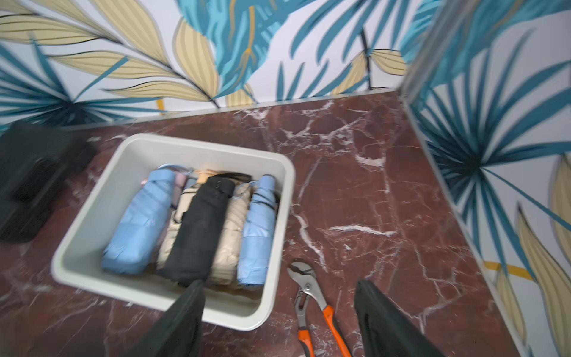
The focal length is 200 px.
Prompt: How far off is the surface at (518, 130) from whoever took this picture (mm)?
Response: 328 millimetres, roughly.

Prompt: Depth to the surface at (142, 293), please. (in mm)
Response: Maybe 239 millimetres.

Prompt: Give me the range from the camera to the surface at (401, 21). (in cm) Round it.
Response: Roughly 43 centimetres.

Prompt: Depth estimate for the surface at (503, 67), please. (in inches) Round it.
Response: Roughly 13 inches.

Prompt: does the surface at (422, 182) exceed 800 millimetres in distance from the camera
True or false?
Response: false

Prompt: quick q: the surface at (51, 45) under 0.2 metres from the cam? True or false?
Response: false

